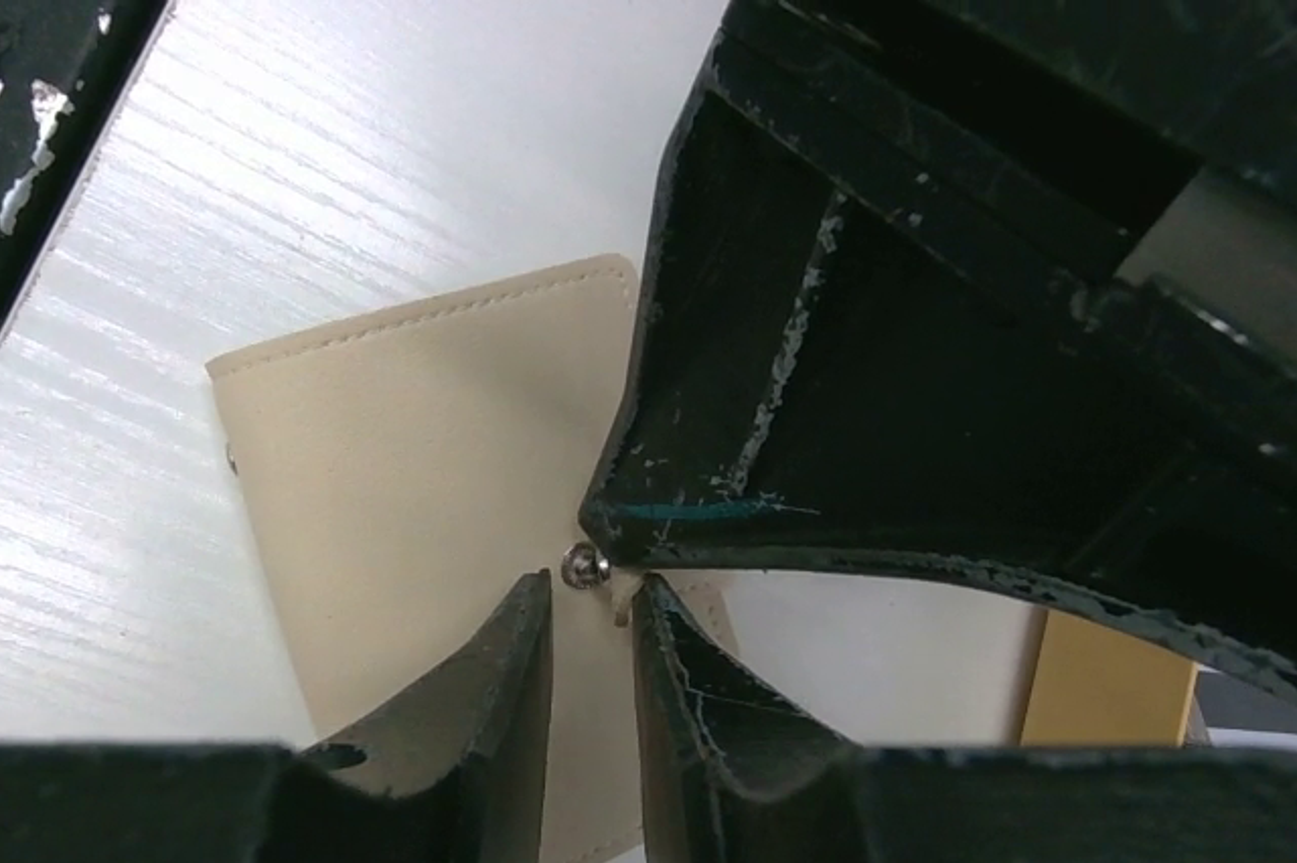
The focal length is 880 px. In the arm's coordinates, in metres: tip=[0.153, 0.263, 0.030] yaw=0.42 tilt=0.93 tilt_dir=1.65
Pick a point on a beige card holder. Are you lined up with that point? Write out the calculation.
Beige card holder: pixel (416, 416)
Going straight down, the gripper lands at: (540, 571)
Offset right in the image ≈ -0.026 m
Offset up in the image ≈ 0.030 m
Image right, in the arm's axes = (cos(yaw), sin(yaw)) = (cos(0.42), sin(0.42)) = (0.913, 0.408)
Image up, in the arm's axes = (-sin(yaw), cos(yaw)) = (-0.408, 0.913)
Move = offset right × image right + offset up × image up = -0.026 × (0.913, 0.408) + 0.030 × (-0.408, 0.913) = (-0.036, 0.017) m
Target = tip + move = (0.153, 0.263) + (-0.036, 0.017) = (0.117, 0.280) m
Distance to move = √((-0.036)² + 0.017²) = 0.040 m
Lined up (within 0.02 m)? 0.040 ≥ 0.02, so no
